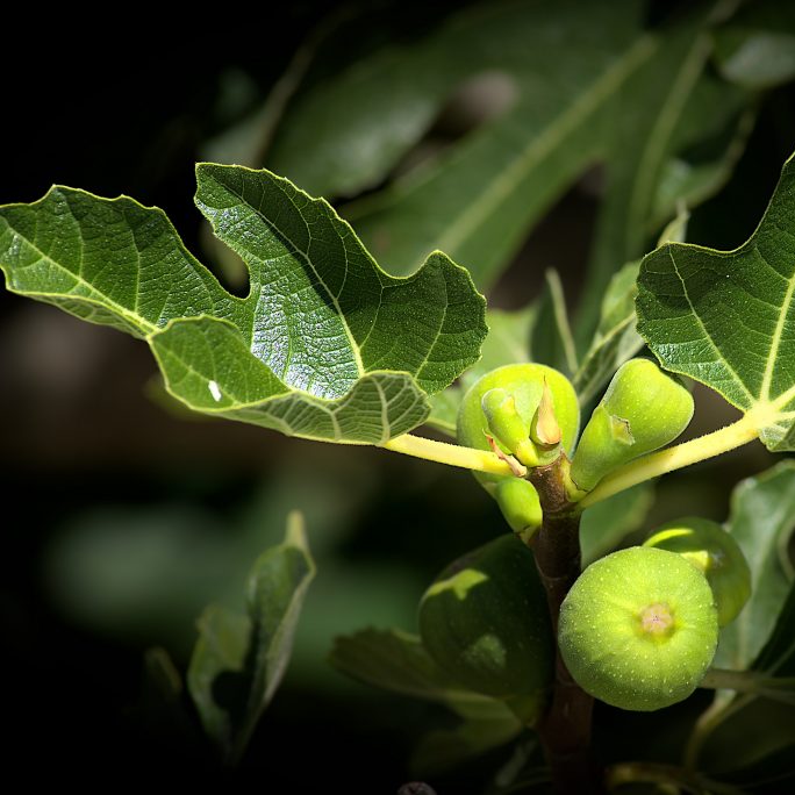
the green fig fruit near (x=518, y=431) measured width = 2.8cm
the unripe fig near (x=491, y=622) width estimate = 3.2cm
